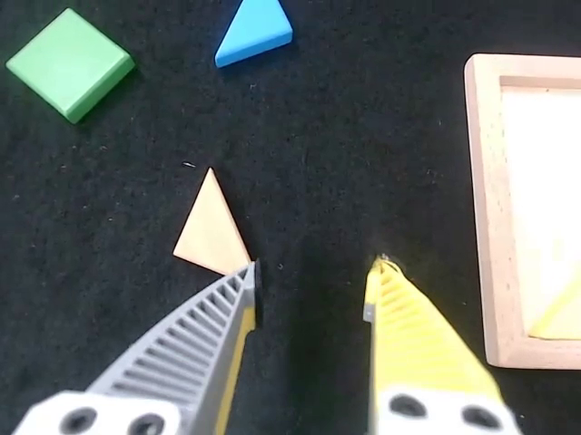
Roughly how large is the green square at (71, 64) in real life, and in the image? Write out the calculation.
Real size: about 3.6 cm
Opposite edges: (39, 32), (103, 96)
Apparent size = sqrt((103 - 39)^2 + (96 - 32)^2) = 91 px
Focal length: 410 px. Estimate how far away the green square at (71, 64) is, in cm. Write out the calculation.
Distance = focal length * real size / apparent size = 410 * 3.6 / 91 = 16.2 cm
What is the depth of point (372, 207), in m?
0.158
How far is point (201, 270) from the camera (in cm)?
15.3
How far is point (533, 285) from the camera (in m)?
0.149
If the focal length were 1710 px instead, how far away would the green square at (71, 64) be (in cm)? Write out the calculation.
Distance = focal length * real size / apparent size = 1710 * 3.6 / 91 = 67.6 cm
